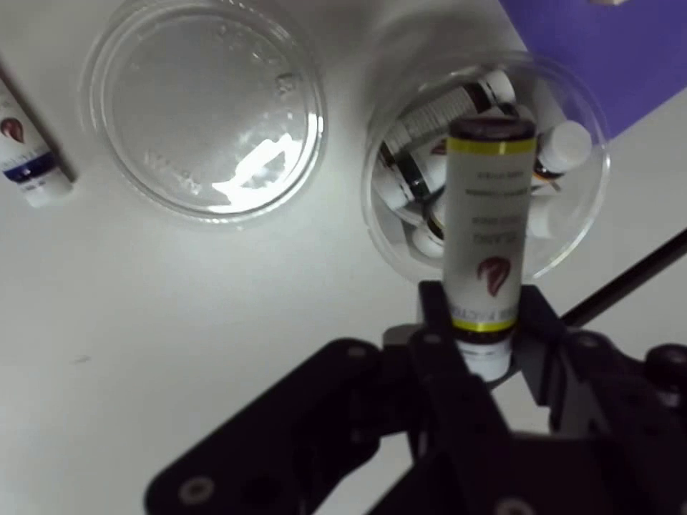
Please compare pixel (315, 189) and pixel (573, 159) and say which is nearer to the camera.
Pixel (573, 159) is closer.
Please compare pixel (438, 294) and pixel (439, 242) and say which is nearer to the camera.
Pixel (438, 294) is closer.
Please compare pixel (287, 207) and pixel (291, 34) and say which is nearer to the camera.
Pixel (291, 34) is closer.
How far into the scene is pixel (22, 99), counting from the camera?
I'd estimate 27.8 centimeters.
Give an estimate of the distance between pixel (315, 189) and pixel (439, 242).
About 8.3 centimeters, straight-line.
